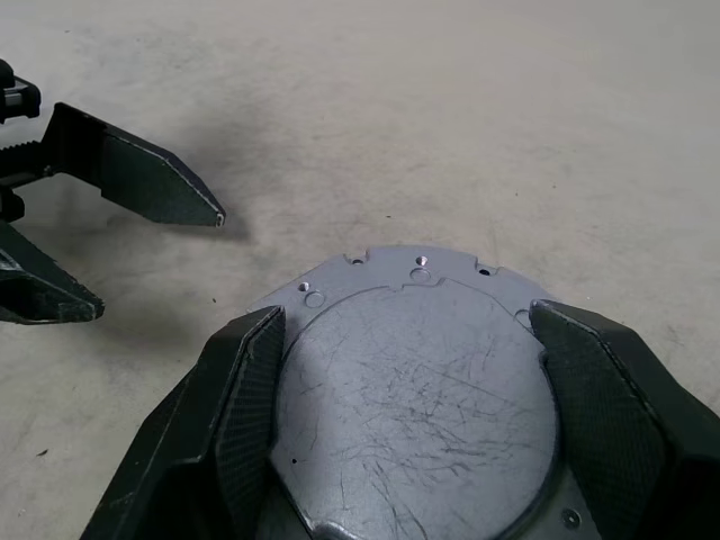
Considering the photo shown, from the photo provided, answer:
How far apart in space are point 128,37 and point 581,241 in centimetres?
31.1

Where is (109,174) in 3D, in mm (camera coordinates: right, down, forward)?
(-92, -36, 166)

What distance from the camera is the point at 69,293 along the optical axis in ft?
0.33

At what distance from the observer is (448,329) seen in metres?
0.10

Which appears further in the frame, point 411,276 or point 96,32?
point 96,32

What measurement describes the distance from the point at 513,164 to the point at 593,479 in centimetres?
15.5

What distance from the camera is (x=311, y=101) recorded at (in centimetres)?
24.2

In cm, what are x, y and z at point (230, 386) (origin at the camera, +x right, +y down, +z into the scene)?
(-1.9, 1.8, 6.8)

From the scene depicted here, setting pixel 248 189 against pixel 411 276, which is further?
pixel 248 189

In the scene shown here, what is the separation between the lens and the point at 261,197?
0.19 m

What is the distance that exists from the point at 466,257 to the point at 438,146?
111mm

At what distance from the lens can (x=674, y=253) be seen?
0.16 m

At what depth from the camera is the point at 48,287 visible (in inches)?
3.84

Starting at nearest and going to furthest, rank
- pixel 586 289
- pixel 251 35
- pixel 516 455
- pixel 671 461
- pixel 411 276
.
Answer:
pixel 671 461
pixel 516 455
pixel 411 276
pixel 586 289
pixel 251 35

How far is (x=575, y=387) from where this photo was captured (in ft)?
0.27

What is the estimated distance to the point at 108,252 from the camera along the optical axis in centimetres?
16.8

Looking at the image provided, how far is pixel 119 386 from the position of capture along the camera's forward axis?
129 millimetres

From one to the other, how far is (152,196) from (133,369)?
2.60 inches

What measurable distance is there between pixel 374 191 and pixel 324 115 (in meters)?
0.07

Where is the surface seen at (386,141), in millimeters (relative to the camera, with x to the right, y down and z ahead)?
(16, -63, 215)

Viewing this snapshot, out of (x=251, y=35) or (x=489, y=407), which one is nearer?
(x=489, y=407)

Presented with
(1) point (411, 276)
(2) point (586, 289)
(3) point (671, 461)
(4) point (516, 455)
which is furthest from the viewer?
(2) point (586, 289)

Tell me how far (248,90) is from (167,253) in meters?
0.13
